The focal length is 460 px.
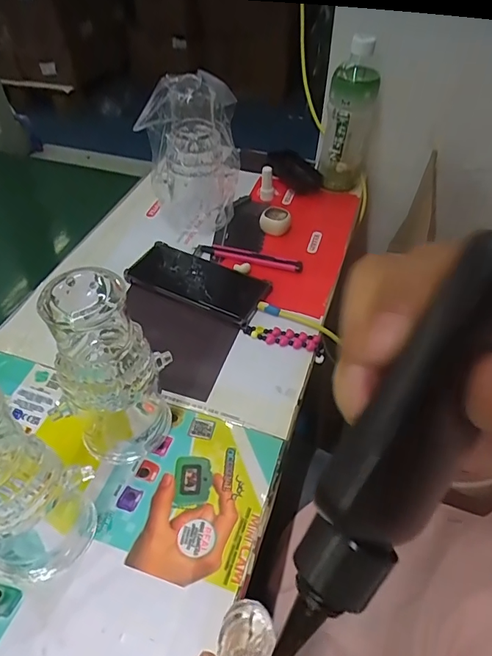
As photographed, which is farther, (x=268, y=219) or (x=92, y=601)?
(x=268, y=219)

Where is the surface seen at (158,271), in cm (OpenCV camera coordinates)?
(-10.8, -7.0, 56.1)

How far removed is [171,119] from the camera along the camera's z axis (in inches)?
20.93

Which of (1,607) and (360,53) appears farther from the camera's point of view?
(360,53)

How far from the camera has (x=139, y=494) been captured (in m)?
0.382

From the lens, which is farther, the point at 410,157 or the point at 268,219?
the point at 410,157

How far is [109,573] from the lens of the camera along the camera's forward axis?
34.0 cm

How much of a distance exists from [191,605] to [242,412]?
0.165m

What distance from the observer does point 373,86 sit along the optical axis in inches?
23.69

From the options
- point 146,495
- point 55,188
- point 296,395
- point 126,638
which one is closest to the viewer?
point 126,638

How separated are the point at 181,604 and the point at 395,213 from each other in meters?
0.796

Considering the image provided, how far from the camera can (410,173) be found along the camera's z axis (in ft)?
2.438

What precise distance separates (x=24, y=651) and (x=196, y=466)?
6.71 inches

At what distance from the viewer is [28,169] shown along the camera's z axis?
0.833m

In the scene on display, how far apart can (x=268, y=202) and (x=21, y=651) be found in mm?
575

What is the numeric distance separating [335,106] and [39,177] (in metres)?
0.556

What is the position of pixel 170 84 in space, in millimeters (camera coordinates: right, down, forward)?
(-85, -275, 513)

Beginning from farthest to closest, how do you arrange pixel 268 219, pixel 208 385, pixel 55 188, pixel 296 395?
pixel 55 188 > pixel 268 219 > pixel 208 385 > pixel 296 395

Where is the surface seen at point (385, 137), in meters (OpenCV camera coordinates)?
(0.198, -0.269, 0.645)

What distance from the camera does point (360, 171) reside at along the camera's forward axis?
698 mm

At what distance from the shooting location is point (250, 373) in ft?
1.525

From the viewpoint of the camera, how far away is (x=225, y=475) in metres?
0.394

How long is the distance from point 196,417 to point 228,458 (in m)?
0.051
